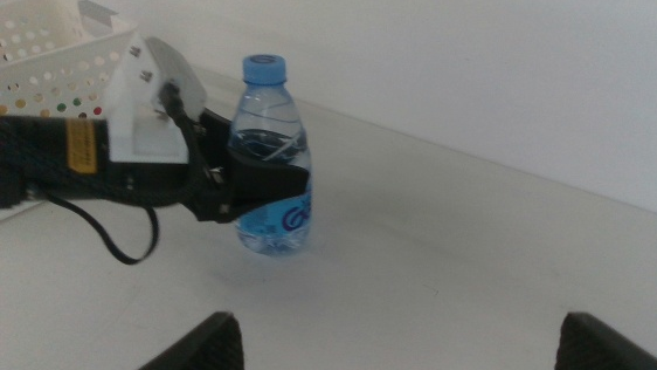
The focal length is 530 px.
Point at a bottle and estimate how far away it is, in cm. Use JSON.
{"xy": [269, 134], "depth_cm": 39.5}
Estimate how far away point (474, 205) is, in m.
0.543
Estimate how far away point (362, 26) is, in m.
0.616
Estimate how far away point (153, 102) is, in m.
0.335
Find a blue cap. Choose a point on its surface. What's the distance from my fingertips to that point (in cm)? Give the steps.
Where the fingertips would meet: pixel (403, 346), depth ≈ 11.9 cm
Blue cap: pixel (263, 66), depth ≈ 38.3 cm
Forward = object depth - fingertip depth = 38.3 - 11.9 = 26.4 cm
Right of the fingertips ≈ -8.6 cm
Down from the fingertips ≈ -13.2 cm
Straight-line distance = √(forward² + right² + down²) = √(26.4² + (-8.6)² + (-13.2)²) = 30.7 cm
